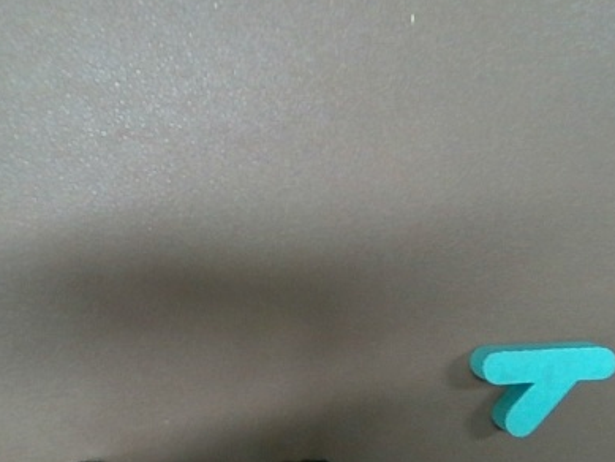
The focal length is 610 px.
In three-dimensional space, how far apart are the point at <400, 458> and the point at <588, 70>?
Answer:
4 inches.
Is the separation between the point at <592, 378> and the camera under 3 inches? Write 1 for yes and 0 for no.
Answer:
0
How much distance separates the camera from the point at <562, 405>?
Answer:
7 inches.
Tell me the distance from the viewpoint to the point at <517, 154>.
Answer:
6 inches.
Any idea how far the point at <177, 431> is from the point at <517, 154>?
Answer:
4 inches.
